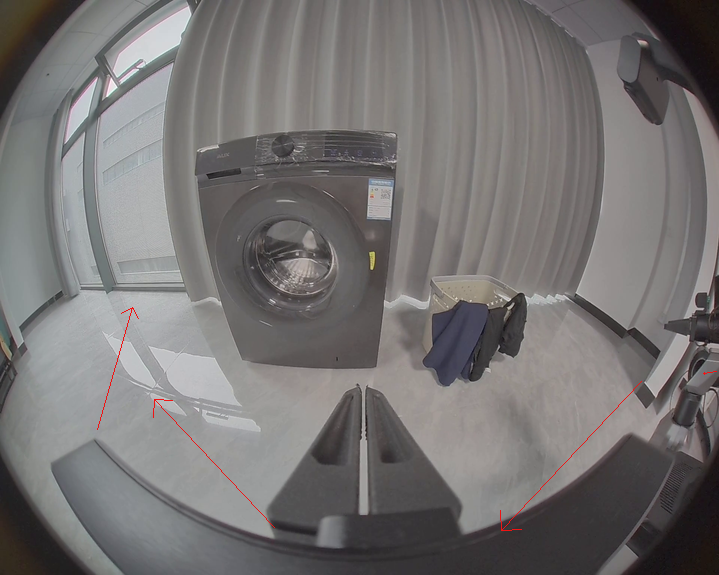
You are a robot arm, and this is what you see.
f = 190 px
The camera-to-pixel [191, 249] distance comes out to 1.02 m.
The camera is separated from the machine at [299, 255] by 0.62 m.
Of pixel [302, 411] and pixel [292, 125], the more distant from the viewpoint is pixel [292, 125].
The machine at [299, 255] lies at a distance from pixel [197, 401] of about 0.70 m.
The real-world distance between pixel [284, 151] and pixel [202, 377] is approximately 0.92 m.
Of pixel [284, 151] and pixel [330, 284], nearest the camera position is pixel [284, 151].
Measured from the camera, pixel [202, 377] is 0.66 m away.
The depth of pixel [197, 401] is 0.55 m.
